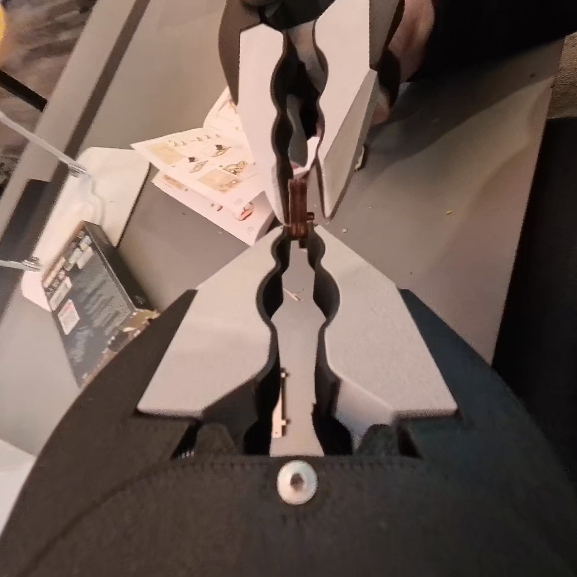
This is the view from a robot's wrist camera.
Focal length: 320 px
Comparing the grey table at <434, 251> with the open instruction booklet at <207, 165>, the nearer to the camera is the grey table.
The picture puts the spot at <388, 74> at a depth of 6 in.
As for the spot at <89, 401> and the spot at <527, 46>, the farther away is the spot at <527, 46>.
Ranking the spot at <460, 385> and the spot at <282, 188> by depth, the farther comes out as the spot at <282, 188>.
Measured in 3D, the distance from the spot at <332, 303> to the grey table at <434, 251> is 6 in.
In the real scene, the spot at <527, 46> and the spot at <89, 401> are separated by 13 in, point to point.
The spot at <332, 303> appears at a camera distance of 4 in.
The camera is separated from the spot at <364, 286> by 4 in.
